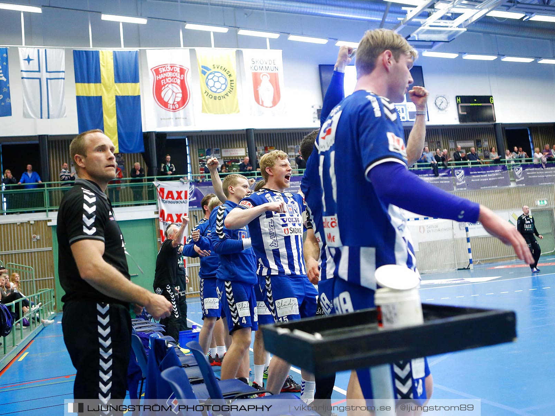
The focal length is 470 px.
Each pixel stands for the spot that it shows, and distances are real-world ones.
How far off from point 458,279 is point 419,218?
418 centimetres

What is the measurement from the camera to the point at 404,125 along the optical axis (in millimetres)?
21819

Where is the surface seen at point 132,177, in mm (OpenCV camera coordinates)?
(-5413, -1147, 17330)

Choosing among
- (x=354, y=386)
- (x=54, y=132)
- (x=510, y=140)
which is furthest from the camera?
(x=510, y=140)

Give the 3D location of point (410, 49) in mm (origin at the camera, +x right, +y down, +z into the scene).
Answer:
(551, -659, 1934)

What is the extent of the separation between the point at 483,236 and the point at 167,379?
70.0 feet

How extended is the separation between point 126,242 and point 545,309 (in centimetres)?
1327

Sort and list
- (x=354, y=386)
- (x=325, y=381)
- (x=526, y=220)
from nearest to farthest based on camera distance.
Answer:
(x=354, y=386) → (x=325, y=381) → (x=526, y=220)

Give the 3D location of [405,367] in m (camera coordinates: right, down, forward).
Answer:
(0.43, 0.54, 1.58)

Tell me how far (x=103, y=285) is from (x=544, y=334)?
5.23 metres

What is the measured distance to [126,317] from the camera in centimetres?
239

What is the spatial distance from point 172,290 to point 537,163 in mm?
20164

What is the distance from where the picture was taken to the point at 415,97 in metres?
2.44

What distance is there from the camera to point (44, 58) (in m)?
13.4

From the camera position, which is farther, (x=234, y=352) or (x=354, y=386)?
(x=234, y=352)

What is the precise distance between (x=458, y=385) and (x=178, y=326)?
4237 mm

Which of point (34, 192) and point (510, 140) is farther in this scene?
point (510, 140)

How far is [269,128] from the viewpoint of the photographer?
20.7 m

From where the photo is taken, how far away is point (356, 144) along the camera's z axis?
176cm

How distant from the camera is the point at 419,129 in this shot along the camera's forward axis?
2.44 metres

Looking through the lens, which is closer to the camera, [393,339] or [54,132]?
[393,339]

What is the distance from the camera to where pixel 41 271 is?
16.0 metres

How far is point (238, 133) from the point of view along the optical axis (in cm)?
2108
